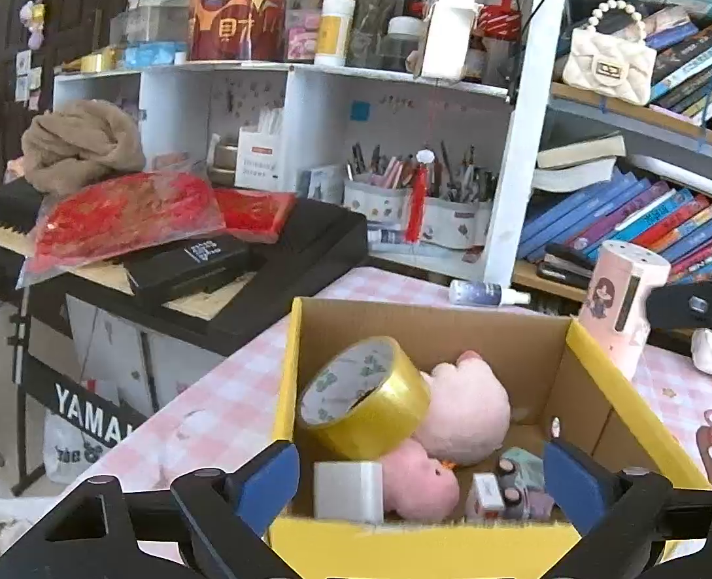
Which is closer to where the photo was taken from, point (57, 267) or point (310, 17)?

point (57, 267)

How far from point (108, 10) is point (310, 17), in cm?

91.6 cm

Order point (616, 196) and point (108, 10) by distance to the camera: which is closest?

point (616, 196)

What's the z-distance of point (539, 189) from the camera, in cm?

72.4 cm

